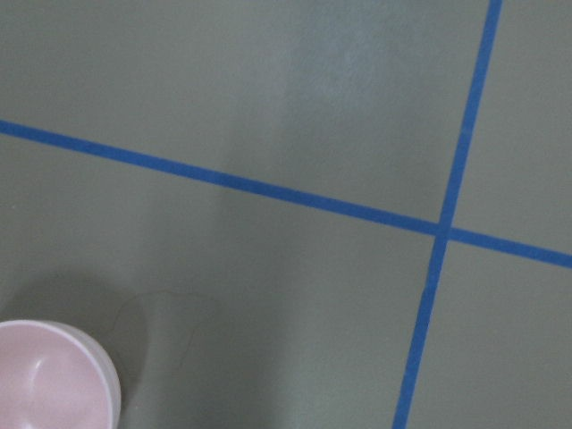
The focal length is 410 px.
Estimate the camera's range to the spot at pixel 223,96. 33.1cm.
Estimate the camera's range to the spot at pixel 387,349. 31.8cm.
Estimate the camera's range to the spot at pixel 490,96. 33.3cm.
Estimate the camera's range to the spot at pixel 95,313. 32.0cm.
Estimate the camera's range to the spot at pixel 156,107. 32.9cm.
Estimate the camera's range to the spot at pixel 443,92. 33.4cm.
